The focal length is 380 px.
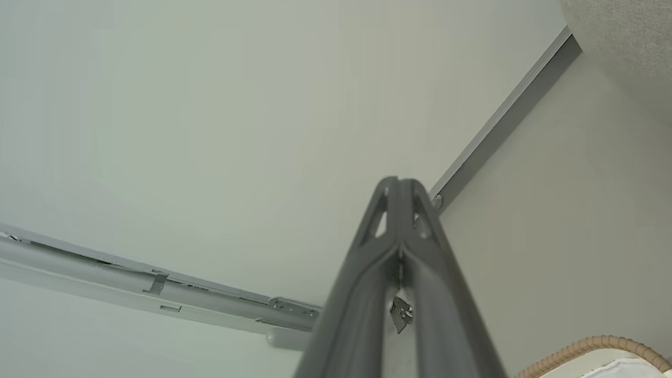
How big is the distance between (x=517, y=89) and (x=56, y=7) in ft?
2.48

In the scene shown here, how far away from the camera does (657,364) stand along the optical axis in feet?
0.91

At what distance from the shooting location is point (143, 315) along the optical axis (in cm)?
76.4

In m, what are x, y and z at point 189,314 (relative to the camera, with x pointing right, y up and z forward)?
(-0.285, -0.246, 0.807)

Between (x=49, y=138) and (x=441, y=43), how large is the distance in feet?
2.24

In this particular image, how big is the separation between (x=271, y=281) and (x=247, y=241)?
14.1 cm

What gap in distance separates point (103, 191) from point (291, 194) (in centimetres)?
34.4

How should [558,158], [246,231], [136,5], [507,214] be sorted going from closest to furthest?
1. [136,5]
2. [558,158]
3. [507,214]
4. [246,231]

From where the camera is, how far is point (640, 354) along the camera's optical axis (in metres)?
0.29

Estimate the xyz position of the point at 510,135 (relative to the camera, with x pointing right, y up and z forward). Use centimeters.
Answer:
(36.9, 11.2, 75.3)

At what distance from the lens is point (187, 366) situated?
29.02 inches

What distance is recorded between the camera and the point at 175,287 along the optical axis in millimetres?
880

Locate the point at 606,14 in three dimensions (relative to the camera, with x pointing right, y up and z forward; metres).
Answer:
(0.210, 0.136, 0.257)

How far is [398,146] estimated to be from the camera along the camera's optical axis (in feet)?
2.42

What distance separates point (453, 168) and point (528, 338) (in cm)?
34.7

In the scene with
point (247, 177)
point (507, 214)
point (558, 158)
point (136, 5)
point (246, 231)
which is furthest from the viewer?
point (246, 231)

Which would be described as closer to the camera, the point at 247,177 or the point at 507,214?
the point at 507,214

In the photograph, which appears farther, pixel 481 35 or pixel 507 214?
pixel 507 214

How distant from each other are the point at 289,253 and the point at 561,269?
1.851ft

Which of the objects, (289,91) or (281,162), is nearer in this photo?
(289,91)

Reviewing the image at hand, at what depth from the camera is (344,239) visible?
0.88m

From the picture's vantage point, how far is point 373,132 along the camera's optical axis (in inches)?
28.14

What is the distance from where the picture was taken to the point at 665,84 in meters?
0.24
